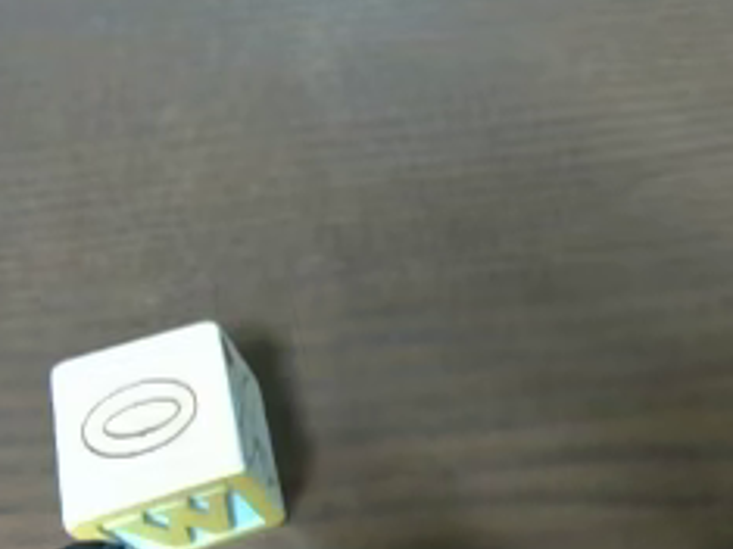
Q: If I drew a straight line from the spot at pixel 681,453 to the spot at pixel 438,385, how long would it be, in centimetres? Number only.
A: 5.1
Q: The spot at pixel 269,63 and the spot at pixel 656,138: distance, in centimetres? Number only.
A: 9.9
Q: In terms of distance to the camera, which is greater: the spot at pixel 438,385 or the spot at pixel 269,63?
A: spot at pixel 269,63
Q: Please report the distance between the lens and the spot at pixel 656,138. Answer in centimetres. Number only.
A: 23.2
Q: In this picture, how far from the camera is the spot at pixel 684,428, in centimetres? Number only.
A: 19.5
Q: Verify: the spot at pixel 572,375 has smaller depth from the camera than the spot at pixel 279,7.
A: Yes.
